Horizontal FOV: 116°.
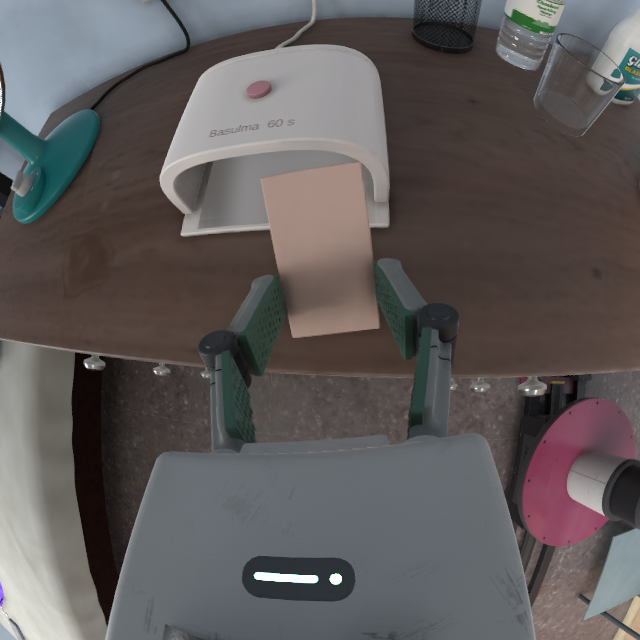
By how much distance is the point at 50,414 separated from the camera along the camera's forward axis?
0.663m

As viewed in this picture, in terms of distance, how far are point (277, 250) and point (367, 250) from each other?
0.151 ft

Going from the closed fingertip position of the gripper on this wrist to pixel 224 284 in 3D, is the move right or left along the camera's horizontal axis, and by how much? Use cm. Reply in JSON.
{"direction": "left", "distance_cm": 7.9}

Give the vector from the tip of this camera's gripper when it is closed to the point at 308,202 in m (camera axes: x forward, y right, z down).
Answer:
(-0.010, -0.010, -0.046)

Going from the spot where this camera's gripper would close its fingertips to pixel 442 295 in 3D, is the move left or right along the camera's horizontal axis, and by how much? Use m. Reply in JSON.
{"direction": "right", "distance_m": 0.083}

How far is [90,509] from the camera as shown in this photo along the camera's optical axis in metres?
0.742

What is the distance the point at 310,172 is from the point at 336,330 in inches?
3.38

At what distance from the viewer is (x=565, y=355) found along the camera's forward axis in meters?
0.190

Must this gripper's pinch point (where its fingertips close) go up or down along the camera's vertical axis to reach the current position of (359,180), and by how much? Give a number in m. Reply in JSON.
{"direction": "up", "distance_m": 0.056}

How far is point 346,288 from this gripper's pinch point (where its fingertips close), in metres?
0.013

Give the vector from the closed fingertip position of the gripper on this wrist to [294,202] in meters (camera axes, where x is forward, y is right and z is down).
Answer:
(-0.010, -0.017, -0.046)

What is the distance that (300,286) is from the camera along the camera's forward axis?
16.7 cm

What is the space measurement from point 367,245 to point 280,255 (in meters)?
0.045

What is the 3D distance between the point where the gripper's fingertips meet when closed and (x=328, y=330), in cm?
2.6

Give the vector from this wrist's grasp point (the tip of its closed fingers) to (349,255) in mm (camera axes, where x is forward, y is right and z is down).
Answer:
(0, 11, -21)

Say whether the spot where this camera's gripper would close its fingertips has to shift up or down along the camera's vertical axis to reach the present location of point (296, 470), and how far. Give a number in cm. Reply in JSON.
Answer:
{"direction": "down", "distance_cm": 4.1}

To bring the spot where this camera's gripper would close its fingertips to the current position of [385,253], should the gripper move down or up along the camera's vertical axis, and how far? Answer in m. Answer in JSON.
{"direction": "up", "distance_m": 0.037}

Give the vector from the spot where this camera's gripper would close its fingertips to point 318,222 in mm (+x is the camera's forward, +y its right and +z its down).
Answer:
(-6, -5, -37)

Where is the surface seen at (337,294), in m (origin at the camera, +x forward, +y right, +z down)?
(0.167, 0.009, -0.014)

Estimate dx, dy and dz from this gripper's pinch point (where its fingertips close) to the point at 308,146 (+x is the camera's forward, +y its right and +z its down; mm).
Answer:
(12, -11, -92)
